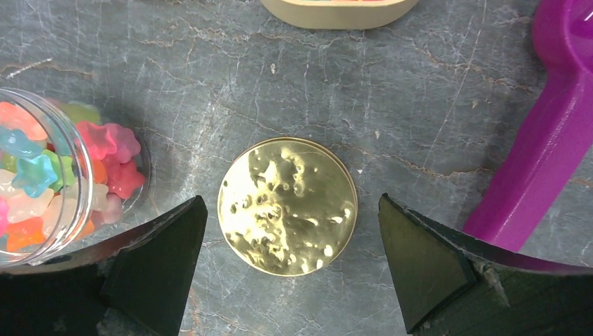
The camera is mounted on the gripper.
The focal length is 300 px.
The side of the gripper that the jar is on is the left.
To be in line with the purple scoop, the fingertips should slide 11.9 centimeters right.
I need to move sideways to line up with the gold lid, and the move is 0.3 centimeters left.
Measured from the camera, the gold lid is 17.7 centimeters away.
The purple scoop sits 13.5 centimeters from the camera.
